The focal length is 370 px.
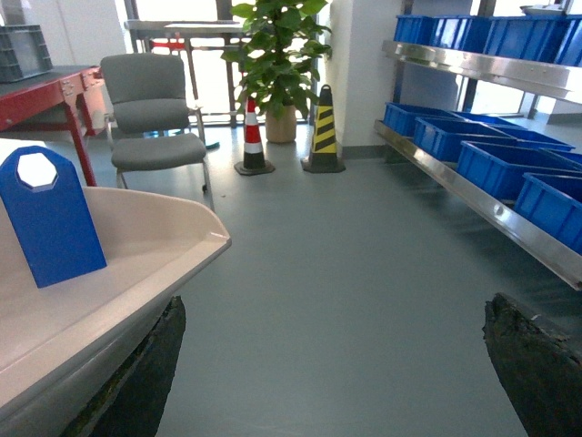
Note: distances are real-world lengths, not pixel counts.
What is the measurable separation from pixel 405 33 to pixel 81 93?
2071mm

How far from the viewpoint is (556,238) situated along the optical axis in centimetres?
140.1

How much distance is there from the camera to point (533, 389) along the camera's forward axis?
3.04 inches

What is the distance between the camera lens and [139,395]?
7.6 cm

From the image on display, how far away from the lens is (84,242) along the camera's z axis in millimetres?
258

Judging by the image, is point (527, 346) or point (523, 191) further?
point (523, 191)

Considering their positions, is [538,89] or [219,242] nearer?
[219,242]

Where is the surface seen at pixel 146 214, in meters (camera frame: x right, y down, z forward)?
(-0.121, -0.010, 0.291)

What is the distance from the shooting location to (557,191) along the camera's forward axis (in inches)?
55.42

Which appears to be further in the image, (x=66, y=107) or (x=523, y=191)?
(x=66, y=107)

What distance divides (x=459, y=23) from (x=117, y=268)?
222.0cm

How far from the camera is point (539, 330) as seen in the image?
3.13 inches

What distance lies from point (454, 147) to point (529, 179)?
64.1 centimetres

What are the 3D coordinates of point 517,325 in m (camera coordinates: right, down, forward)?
(0.051, 0.023, 0.083)

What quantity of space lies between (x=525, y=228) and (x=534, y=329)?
1.711 metres

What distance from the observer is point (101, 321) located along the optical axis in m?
0.189

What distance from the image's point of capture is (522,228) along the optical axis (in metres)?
1.546

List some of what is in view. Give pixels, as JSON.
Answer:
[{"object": "grey floor", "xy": [364, 274]}]
